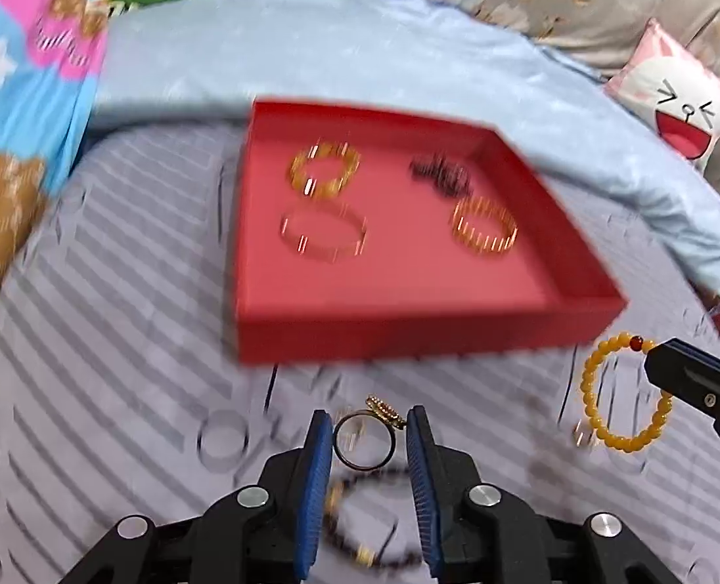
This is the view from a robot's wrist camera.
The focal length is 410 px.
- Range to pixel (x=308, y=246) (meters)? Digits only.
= 0.269
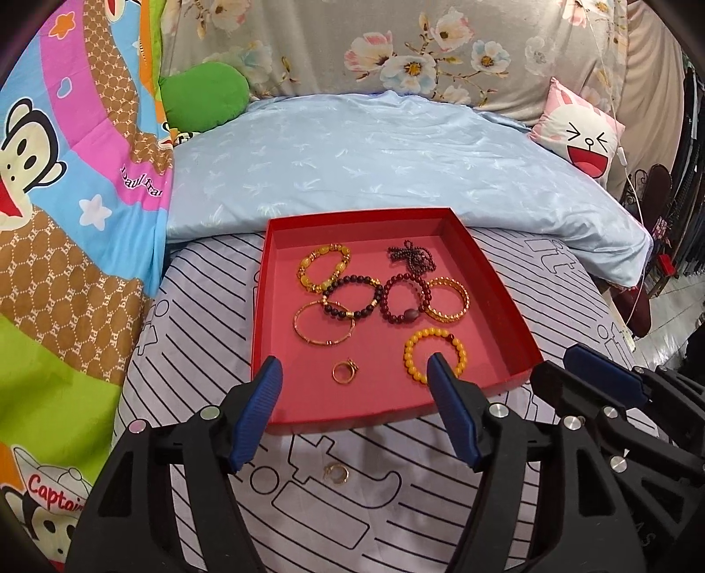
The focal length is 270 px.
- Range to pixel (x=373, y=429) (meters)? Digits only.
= 0.202
